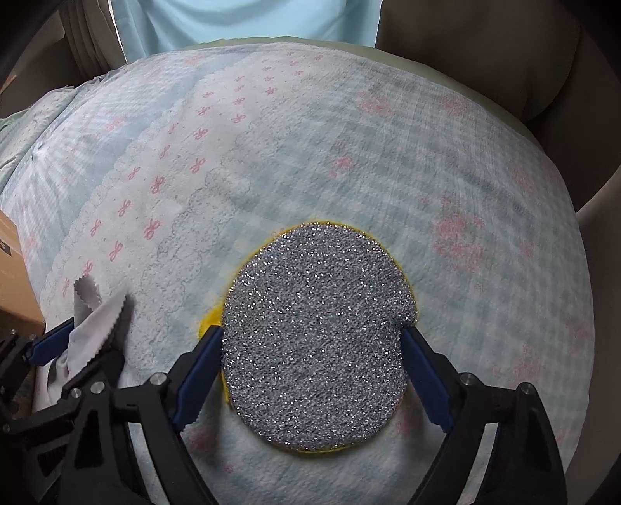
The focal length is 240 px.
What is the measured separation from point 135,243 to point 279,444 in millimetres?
159

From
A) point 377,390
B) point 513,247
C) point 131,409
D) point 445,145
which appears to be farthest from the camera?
point 445,145

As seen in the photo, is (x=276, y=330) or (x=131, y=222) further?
(x=131, y=222)

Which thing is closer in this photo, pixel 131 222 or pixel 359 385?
pixel 359 385

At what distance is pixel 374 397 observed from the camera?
0.300ft

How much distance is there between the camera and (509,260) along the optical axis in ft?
0.43

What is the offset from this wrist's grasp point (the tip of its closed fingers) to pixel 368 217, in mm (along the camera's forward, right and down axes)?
(14, 34, -66)

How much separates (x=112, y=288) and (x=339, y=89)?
28.2 cm

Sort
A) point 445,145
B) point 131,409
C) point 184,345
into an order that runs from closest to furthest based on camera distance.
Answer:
point 131,409
point 184,345
point 445,145

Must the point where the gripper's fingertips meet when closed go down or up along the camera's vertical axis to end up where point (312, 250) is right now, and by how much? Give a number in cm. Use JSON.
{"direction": "up", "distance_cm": 4.4}

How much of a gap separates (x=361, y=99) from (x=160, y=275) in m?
0.24

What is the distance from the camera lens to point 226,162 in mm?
164

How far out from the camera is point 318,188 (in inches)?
5.96

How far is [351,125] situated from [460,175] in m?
0.10

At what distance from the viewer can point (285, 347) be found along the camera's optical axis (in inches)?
3.89

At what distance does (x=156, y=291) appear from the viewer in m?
0.13

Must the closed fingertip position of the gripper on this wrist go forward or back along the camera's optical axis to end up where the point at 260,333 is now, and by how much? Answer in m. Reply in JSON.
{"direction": "back", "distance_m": 0.028}

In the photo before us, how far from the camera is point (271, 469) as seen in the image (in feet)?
0.29

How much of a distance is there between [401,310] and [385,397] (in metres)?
0.04

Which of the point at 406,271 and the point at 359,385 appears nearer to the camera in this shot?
the point at 359,385

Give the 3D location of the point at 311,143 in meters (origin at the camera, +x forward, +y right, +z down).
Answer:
(0.169, 0.000, -0.095)

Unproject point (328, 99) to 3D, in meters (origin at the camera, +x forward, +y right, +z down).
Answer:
(0.198, 0.018, -0.168)

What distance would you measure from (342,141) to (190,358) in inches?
7.01

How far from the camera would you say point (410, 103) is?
20.2cm

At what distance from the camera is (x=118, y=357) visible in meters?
0.10

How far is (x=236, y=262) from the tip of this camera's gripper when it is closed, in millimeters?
59

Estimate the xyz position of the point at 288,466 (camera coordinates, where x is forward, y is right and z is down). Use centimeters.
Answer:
(8.8, -1.1, 10.1)
